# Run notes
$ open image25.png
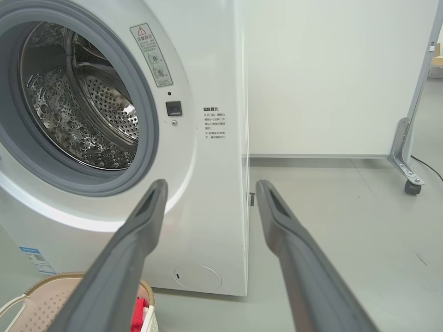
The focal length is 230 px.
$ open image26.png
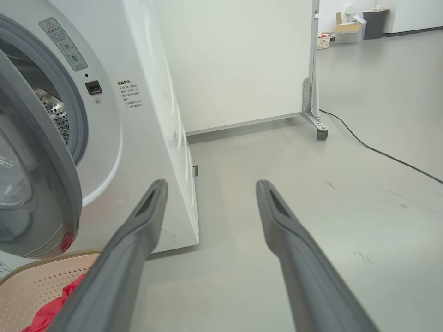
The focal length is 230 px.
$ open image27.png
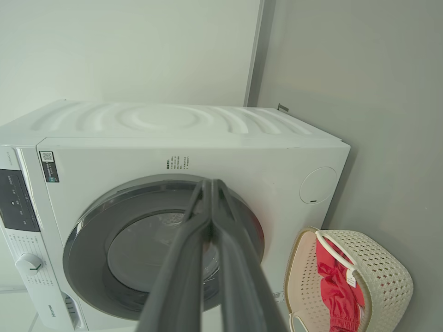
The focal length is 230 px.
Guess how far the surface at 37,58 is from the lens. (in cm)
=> Approximately 71 centimetres.
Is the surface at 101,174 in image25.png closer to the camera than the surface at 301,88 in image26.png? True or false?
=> True.
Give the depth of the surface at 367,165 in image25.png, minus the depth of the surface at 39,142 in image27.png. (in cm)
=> 63 centimetres.
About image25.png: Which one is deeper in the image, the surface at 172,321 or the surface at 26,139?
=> The surface at 172,321.
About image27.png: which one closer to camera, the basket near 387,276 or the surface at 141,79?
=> The basket near 387,276.
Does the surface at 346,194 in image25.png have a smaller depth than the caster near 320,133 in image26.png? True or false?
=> True.
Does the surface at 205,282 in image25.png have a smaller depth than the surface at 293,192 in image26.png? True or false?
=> True.
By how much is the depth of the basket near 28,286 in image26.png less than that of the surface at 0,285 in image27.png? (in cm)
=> 58 centimetres.
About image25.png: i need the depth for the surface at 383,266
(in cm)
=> Approximately 57 centimetres.
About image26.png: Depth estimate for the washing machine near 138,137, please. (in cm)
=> Approximately 38 centimetres.
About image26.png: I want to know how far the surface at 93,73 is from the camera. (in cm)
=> Approximately 33 centimetres.
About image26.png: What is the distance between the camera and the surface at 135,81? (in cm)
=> Approximately 33 centimetres.
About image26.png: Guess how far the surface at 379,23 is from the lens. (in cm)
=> Approximately 247 centimetres.
